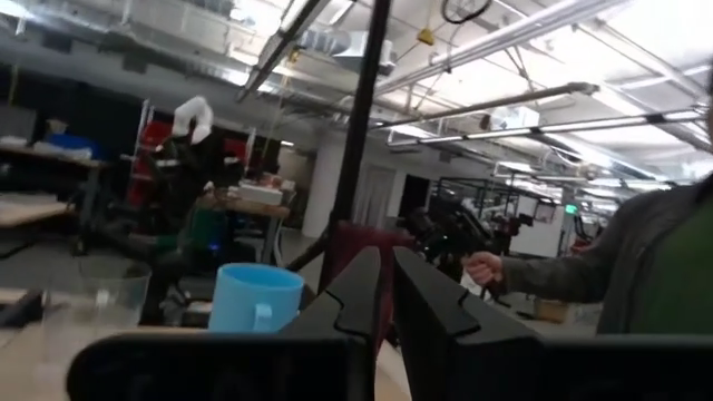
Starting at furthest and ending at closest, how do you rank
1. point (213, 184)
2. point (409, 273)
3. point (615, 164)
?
point (615, 164)
point (213, 184)
point (409, 273)

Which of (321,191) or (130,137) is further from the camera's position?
(321,191)

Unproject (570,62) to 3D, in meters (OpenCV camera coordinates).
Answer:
(2.258, -1.505, 3.807)

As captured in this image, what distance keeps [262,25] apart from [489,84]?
2.801 m

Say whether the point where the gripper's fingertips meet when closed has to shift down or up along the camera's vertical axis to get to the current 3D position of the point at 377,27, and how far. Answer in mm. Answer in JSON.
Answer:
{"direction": "up", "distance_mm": 434}

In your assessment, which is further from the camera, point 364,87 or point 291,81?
point 291,81

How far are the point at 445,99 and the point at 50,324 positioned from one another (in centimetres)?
528.2

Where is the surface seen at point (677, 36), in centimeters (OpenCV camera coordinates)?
(286.0, -150.7, 320.7)

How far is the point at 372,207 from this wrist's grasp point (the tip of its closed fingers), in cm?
508.8

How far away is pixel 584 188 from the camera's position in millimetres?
5036

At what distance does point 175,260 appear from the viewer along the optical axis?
2.269 ft

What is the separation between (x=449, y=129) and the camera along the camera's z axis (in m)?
5.287

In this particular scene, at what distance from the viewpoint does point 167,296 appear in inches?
28.78

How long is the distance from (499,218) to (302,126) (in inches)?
121.50

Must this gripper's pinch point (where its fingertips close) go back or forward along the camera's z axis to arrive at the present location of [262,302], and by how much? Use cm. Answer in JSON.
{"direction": "forward", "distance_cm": 22.1}

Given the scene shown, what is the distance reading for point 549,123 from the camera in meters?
4.715

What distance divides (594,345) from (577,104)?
5.333 meters

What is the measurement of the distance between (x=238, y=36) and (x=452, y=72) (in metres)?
2.738

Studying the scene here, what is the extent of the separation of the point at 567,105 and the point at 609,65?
2.696 ft

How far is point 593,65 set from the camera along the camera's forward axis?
377.8 cm

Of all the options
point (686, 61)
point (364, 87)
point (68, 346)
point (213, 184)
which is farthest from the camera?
point (686, 61)

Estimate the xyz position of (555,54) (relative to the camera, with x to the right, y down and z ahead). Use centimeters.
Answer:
(203.3, -155.5, 370.2)

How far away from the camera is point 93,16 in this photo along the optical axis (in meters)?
4.195

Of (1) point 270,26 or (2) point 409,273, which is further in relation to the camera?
(1) point 270,26

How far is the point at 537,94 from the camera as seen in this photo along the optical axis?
4.131 m

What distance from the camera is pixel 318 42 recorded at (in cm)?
423.5

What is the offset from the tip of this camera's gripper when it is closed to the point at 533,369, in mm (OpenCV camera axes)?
(9, -1, -71)
